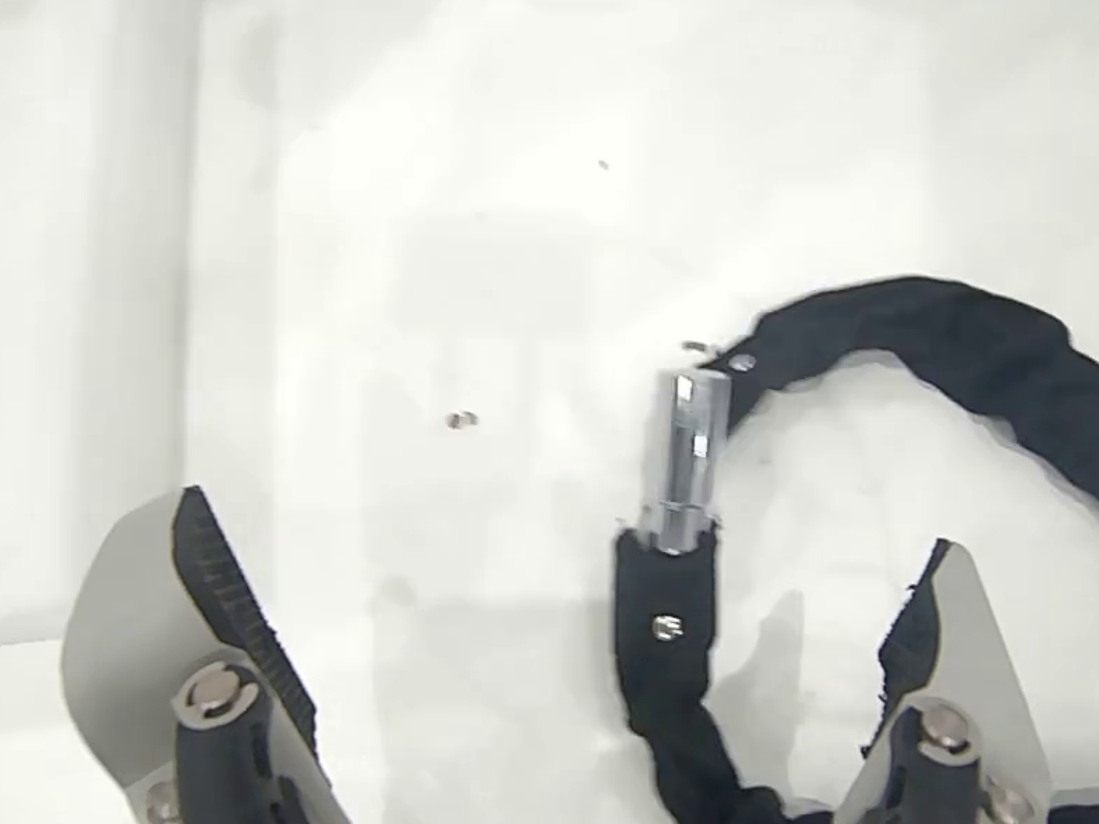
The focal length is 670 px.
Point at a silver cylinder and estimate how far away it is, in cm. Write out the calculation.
Location: (688, 446)
Edges: (669, 554), (699, 367)
Apparent span = √((699 − 669)² + (554 − 367)²) = 189 px
Real span ≈ 5.1 cm
Distance = focal length × real span ÷ apparent span = 670 × 5.1 ÷ 189 = 18.1 cm
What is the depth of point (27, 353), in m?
0.193
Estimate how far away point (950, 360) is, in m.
0.192
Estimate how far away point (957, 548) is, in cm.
11.4
